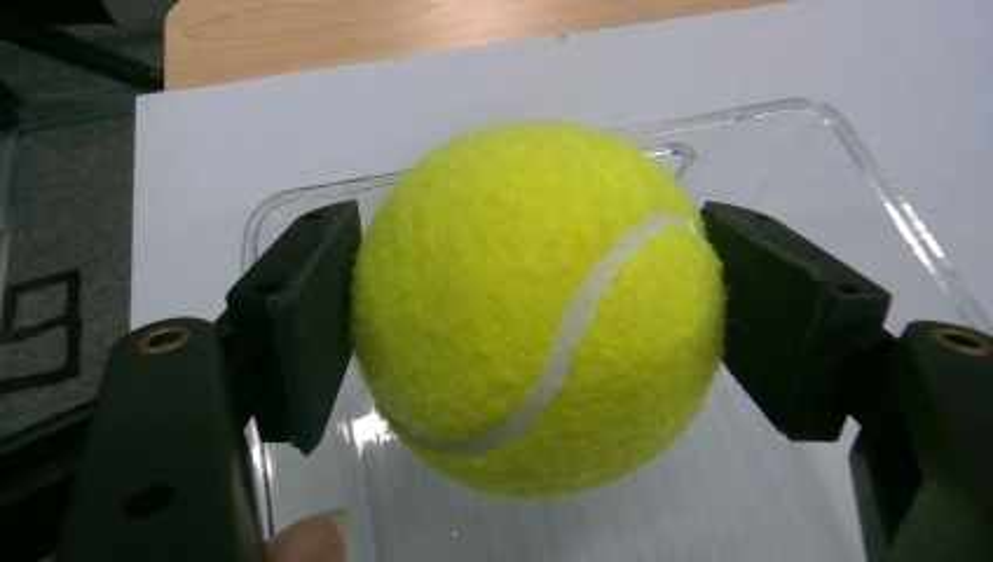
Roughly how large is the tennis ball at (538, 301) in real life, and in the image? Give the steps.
Real span ≈ 6.6 cm
Opposite edges: (538, 122), (538, 495)
Span in the image = 495 - 122 = 373 px
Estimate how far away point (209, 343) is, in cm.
7.3
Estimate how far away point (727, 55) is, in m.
0.258
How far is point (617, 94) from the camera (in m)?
0.244
